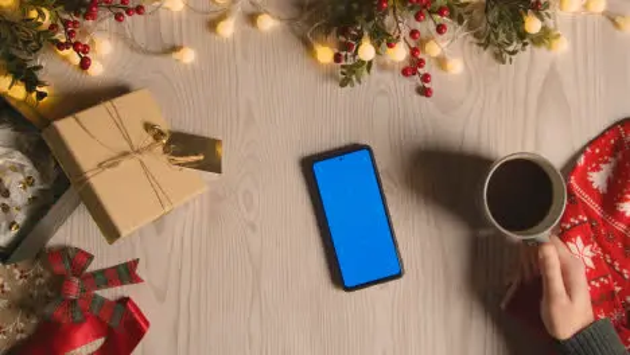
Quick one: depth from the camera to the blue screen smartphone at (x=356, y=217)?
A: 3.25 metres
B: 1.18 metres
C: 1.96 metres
B
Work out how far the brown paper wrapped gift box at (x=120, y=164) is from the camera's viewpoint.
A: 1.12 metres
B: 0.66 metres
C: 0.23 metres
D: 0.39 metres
A
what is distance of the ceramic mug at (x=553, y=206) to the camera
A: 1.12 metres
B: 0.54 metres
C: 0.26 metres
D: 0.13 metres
A
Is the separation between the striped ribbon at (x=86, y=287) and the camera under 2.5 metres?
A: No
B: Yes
B
